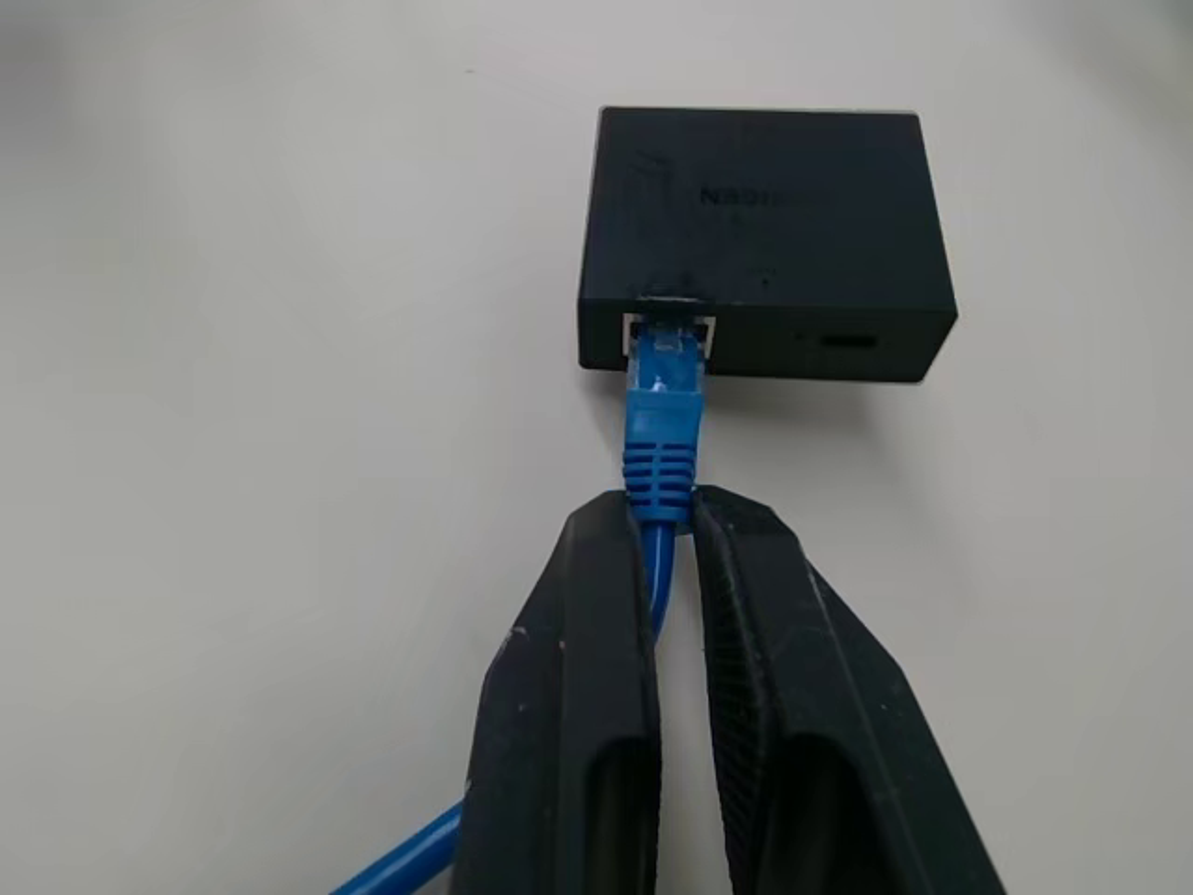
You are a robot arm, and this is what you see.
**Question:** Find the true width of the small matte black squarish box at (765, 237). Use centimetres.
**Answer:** 5.1 centimetres

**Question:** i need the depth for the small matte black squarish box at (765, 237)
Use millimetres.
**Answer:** 103 millimetres

